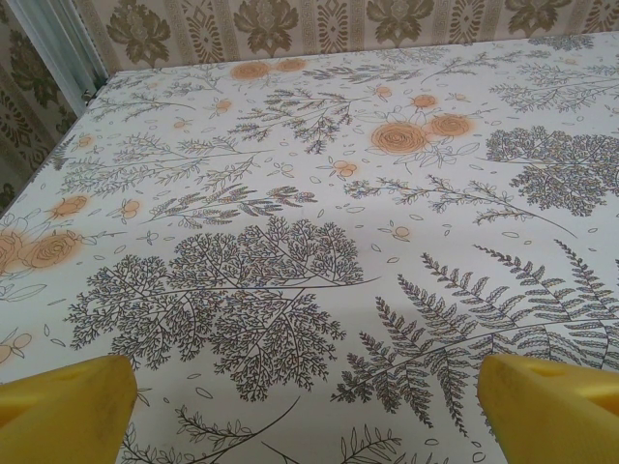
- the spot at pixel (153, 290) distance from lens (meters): 0.202
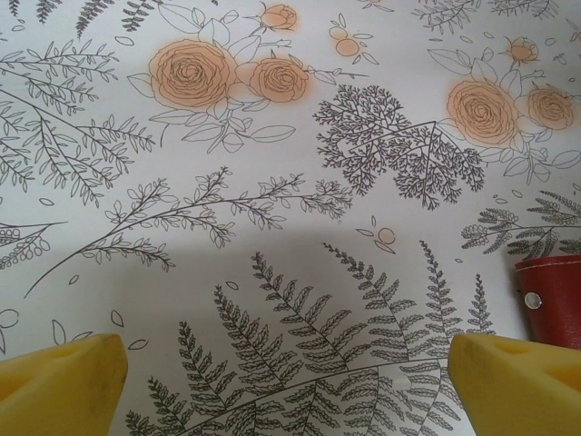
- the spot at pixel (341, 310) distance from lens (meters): 0.140
